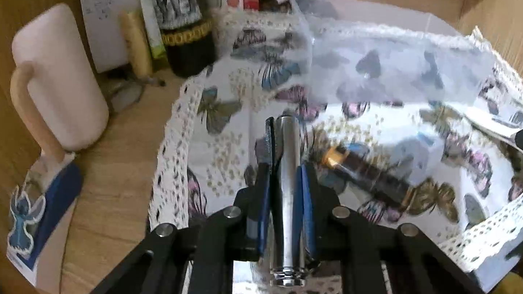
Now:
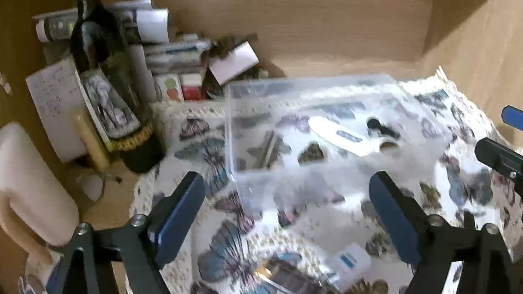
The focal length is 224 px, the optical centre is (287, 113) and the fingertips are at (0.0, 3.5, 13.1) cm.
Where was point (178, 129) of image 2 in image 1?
[233, 38]
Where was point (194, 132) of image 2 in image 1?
[250, 41]
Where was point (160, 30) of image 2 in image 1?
out of view
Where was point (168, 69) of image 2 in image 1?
out of view
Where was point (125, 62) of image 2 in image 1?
out of view
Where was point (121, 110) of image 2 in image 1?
out of view
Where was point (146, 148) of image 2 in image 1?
[200, 49]
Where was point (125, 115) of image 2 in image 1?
[190, 3]
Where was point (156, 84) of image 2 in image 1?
out of view
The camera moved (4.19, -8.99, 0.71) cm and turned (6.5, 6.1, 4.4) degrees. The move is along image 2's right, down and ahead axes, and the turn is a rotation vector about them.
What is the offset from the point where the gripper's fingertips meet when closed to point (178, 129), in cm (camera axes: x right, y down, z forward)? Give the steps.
Match in image 1: (233, 38)
Lens distortion: too large to triangulate
Estimated depth ≈ 30.1 cm
Right of the camera ≈ -16.0 cm
Down from the camera ≈ 2.3 cm
Offset = (right, down, depth) - fingertips = (-16.0, 2.3, 30.1) - (0.0, 3.5, 13.1) = (-16.0, -1.2, 17.0) cm
Would closing now pinch that exact spot? no
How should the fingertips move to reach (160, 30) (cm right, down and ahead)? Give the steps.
Match in image 1: out of view, so can't triangulate
Estimated depth ≈ 22.8 cm
Right of the camera ≈ -15.6 cm
Down from the camera ≈ -10.1 cm
Offset = (right, down, depth) - fingertips = (-15.6, -10.1, 22.8) - (0.0, 3.5, 13.1) = (-15.6, -13.6, 9.7) cm
Would closing now pinch that exact spot? no
